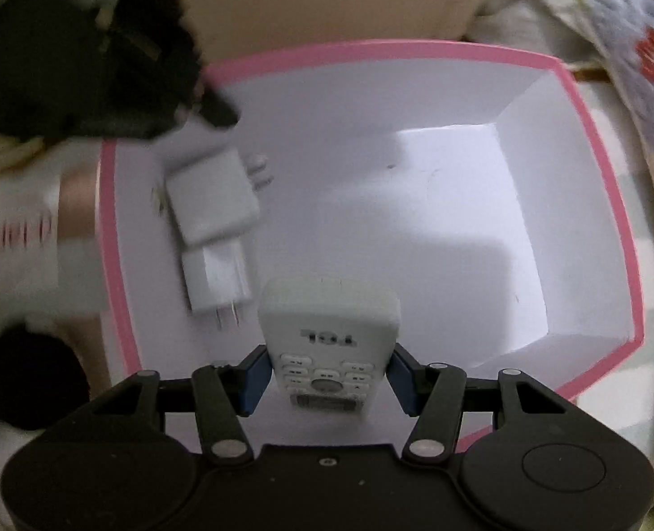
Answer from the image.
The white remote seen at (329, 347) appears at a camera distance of five inches.
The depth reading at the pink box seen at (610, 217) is six inches.
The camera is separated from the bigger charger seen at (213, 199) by eight inches.
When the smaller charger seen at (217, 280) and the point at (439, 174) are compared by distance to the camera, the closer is the smaller charger seen at (217, 280).
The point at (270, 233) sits nine inches from the camera.
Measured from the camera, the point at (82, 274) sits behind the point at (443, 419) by six inches.
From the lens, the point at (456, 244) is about ten inches away.
